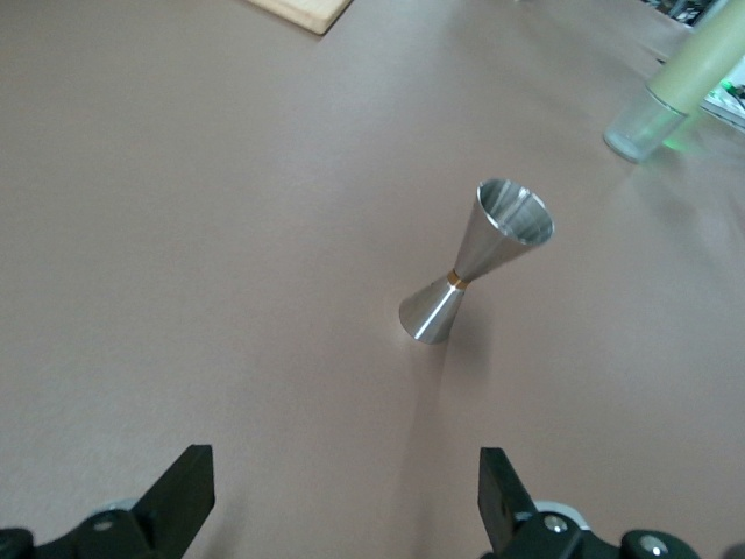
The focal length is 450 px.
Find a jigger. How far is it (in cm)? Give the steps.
Location: (472, 268)
Opposite edges: (400, 323), (533, 193)
Span in the image = √((533 − 400)² + (323 − 193)²) = 186 px
Actual span ≈ 12.3 cm
Distance from the camera = focal length × actual span / span in the image = 450 × 12.3 / 186 = 29.8 cm
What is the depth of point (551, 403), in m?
0.325
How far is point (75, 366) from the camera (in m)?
0.225
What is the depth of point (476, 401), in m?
0.302
